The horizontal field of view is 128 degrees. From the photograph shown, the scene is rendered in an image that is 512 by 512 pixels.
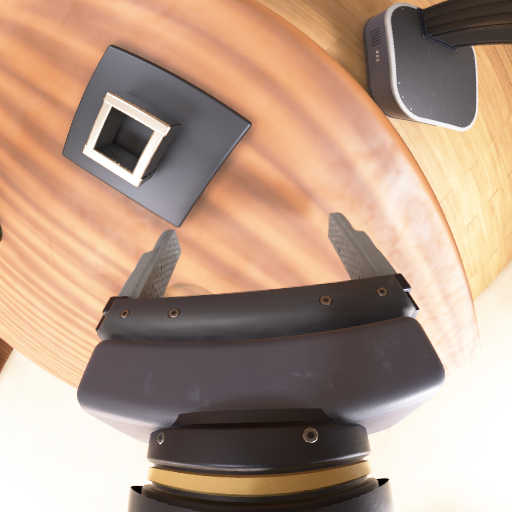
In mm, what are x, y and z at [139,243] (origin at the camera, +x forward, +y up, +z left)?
(192, 11, 107)

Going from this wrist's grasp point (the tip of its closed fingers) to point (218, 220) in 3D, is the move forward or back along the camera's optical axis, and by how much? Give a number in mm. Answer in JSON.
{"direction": "forward", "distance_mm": 20}

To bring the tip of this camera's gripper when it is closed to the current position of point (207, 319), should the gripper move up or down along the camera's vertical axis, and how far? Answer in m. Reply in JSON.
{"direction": "down", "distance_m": 0.037}

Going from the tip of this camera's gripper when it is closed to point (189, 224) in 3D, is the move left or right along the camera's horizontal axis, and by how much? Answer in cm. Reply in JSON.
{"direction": "left", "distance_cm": 5.2}

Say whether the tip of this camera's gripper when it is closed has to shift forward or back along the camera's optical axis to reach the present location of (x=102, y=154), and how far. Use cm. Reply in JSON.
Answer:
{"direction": "back", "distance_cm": 4.8}

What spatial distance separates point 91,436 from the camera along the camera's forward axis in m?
1.060

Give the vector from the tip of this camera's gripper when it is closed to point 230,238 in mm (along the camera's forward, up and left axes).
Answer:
(29, -2, 19)

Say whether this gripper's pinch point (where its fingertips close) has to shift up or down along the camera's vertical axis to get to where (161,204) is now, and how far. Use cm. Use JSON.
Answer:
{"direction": "up", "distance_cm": 2.3}

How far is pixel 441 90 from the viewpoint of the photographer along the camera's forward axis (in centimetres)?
47.8

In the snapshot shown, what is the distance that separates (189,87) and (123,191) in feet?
0.305

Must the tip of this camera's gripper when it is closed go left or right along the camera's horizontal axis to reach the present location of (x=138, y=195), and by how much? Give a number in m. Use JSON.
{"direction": "left", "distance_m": 0.089}

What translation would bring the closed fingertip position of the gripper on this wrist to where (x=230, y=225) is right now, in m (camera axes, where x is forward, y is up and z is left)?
(0.022, 0.008, 0.018)

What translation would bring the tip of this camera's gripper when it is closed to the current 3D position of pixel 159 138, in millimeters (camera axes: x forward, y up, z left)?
(-49, 51, 53)

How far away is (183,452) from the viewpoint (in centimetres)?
3.1

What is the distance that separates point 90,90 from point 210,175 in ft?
0.395

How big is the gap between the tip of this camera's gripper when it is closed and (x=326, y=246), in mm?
75

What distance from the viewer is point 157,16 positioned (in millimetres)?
86

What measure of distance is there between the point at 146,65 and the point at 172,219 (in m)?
0.120

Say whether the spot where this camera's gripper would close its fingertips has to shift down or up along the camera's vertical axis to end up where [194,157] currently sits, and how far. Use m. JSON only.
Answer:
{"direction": "up", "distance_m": 0.051}

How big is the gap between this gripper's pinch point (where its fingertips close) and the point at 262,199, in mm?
29
